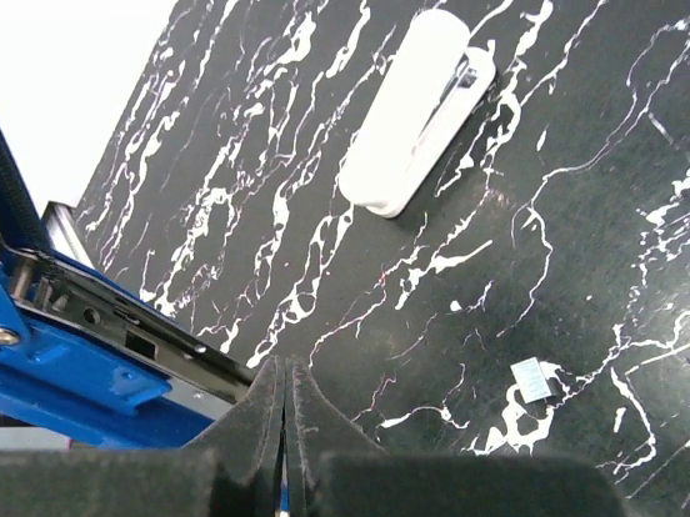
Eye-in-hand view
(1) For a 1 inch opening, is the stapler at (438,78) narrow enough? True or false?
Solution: false
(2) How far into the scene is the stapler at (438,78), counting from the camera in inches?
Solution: 9.8 inches
